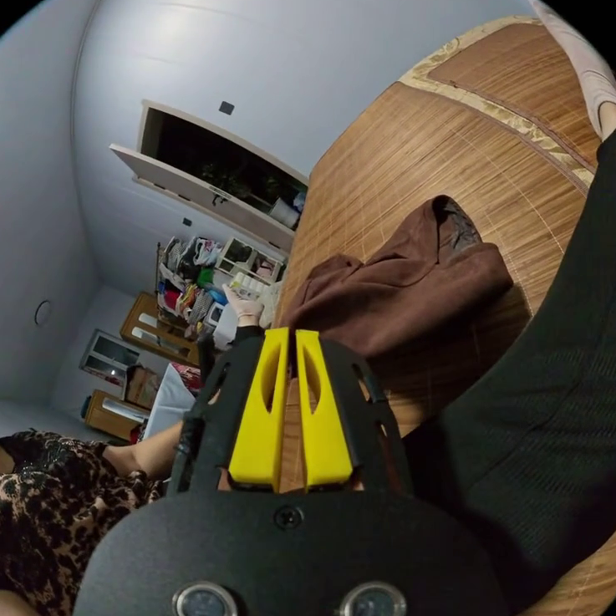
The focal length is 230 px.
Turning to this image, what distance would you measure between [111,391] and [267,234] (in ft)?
16.746

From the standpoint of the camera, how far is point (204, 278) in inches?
123.20

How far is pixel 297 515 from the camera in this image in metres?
0.040

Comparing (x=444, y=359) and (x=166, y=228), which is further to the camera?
(x=166, y=228)

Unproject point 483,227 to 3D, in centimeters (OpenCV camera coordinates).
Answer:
(26.6, -13.0, 29.1)

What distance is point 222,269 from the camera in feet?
10.297

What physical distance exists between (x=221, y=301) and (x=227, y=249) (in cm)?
72.3

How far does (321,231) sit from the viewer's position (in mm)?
861

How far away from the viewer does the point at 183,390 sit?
1473 mm

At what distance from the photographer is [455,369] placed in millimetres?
251

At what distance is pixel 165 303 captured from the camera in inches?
149.01

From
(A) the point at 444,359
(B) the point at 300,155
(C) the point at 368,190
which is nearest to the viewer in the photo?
(A) the point at 444,359

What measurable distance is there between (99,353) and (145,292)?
1969 mm

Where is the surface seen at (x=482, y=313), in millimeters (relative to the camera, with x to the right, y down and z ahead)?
(223, -1, 252)

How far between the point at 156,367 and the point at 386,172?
5.958 metres

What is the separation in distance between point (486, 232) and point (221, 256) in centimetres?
313.9

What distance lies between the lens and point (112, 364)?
4338 millimetres

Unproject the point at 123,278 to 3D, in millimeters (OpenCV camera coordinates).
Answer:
(-4347, -845, 4511)

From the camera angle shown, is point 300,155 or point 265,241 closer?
point 300,155

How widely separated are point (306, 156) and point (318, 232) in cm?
172.0

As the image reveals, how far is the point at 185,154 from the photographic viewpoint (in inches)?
107.96

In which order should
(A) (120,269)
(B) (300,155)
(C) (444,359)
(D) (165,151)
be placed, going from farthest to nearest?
(A) (120,269), (D) (165,151), (B) (300,155), (C) (444,359)

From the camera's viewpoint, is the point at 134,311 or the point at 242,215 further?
the point at 134,311
